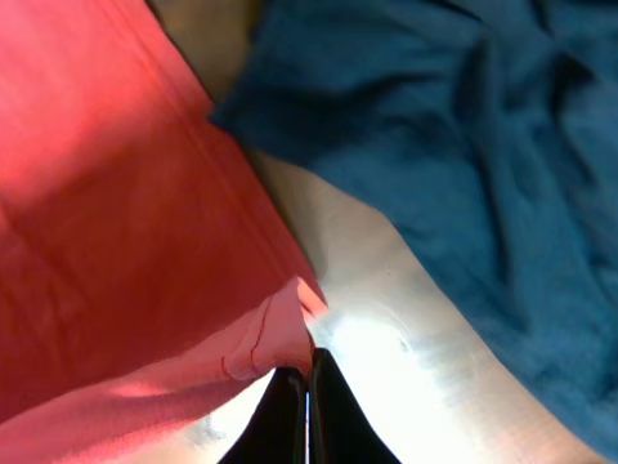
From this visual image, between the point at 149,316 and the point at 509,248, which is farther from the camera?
the point at 149,316

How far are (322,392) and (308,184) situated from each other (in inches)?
6.69

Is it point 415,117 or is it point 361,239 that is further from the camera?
point 361,239

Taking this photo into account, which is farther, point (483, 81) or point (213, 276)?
point (213, 276)

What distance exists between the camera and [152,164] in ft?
0.750

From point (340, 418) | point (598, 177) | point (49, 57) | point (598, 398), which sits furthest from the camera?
point (598, 398)

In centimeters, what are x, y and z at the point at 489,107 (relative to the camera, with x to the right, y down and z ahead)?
(8.5, -5.8, 19.6)

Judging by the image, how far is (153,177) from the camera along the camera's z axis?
0.230m

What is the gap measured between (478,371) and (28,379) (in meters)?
0.281

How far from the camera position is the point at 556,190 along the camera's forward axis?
0.210m

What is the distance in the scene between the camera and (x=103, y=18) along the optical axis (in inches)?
8.18

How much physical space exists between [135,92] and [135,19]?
35 mm

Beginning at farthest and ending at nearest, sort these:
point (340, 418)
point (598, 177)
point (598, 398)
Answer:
point (598, 398) > point (598, 177) > point (340, 418)

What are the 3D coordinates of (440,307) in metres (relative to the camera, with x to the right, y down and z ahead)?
(0.081, 0.046, 0.259)

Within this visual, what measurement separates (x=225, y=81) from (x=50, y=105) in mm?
93

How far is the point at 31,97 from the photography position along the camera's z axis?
0.702ft

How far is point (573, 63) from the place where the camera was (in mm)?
170

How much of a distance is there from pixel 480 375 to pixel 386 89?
0.623 ft

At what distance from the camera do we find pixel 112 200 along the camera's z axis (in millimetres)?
232

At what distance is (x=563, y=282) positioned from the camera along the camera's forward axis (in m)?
0.214

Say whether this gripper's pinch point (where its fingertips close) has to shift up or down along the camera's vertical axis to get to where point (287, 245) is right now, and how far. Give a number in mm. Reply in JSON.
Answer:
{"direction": "up", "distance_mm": 27}

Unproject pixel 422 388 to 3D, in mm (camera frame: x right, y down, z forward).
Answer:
(74, 102, 272)

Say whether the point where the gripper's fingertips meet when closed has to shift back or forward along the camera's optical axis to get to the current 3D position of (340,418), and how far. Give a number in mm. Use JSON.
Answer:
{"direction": "back", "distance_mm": 31}

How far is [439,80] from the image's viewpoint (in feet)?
0.702

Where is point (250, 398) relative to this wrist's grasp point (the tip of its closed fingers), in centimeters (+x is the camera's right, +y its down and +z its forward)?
(-3.6, 7.3, 17.3)

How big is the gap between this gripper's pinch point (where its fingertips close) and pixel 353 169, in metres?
0.122

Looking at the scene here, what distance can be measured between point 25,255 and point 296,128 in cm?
17.2
